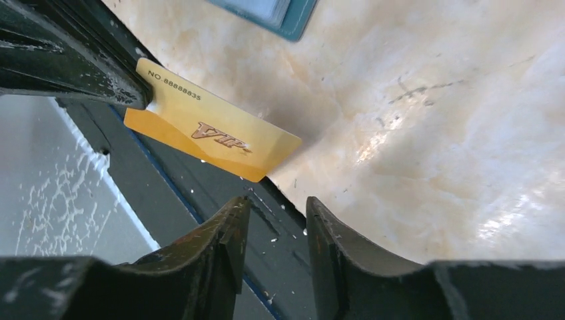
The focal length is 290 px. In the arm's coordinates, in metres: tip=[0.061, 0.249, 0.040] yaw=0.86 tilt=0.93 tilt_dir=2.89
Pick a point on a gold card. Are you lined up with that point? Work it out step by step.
Gold card: at (189, 119)
Spot straight below the gripper: (303, 192)
Offset right in the picture ≈ -0.037 m
Offset up in the picture ≈ 0.042 m
Picture right, in the arm's axes = (cos(yaw), sin(yaw)) = (cos(0.86), sin(0.86)) = (0.652, 0.758)
Picture up, in the arm's axes = (-sin(yaw), cos(yaw)) = (-0.758, 0.652)
Move = offset right × picture right + offset up × picture up = -0.037 × (0.652, 0.758) + 0.042 × (-0.758, 0.652) = (-0.056, -0.001) m
Goal = tip + move = (0.061, 0.249) + (-0.056, -0.001) = (0.005, 0.248) m
Length of the move = √((-0.056)² + (-0.001)²) = 0.056 m
Lined up (within 0.02 m)? 0.056 ≥ 0.02, so no
